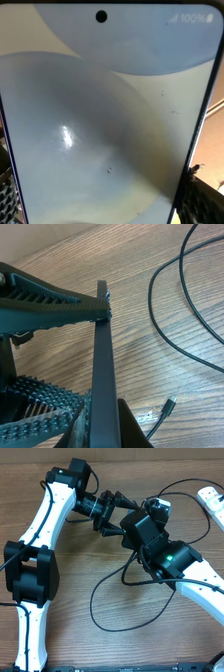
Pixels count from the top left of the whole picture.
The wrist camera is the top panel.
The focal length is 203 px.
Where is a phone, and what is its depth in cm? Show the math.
Pixel: (101, 112)
Endpoints: (0, 112), (205, 112)
Size in pixels = 205 - 0 = 205 px
Actual size ~ 7.5 cm
Depth = focal length * actual size / size in pixels = 203 * 7.5 / 205 = 7.4 cm
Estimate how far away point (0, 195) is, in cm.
7.6
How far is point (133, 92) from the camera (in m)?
0.071
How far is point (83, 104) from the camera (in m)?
0.073
